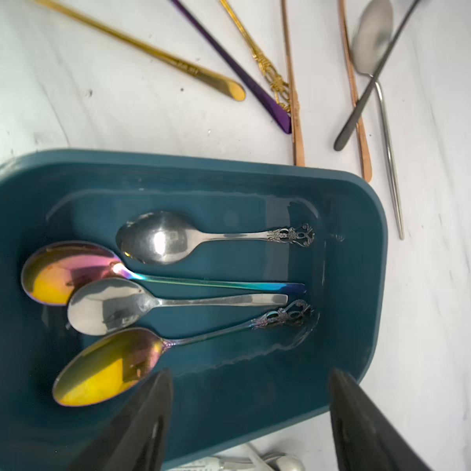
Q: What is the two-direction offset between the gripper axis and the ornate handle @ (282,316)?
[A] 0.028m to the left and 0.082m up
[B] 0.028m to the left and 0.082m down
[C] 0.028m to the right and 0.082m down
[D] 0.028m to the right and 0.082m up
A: [C] 0.028m to the right and 0.082m down
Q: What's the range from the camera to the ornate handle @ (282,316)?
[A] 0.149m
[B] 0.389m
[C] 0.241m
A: [C] 0.241m
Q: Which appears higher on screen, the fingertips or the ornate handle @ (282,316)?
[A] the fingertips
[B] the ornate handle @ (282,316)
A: [B] the ornate handle @ (282,316)
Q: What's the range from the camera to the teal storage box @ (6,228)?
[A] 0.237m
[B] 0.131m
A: [B] 0.131m
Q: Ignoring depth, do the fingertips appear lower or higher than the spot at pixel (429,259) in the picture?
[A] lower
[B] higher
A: [A] lower
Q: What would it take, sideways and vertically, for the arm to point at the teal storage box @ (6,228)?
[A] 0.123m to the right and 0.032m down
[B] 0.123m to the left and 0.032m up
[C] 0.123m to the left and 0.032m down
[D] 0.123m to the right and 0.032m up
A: [B] 0.123m to the left and 0.032m up
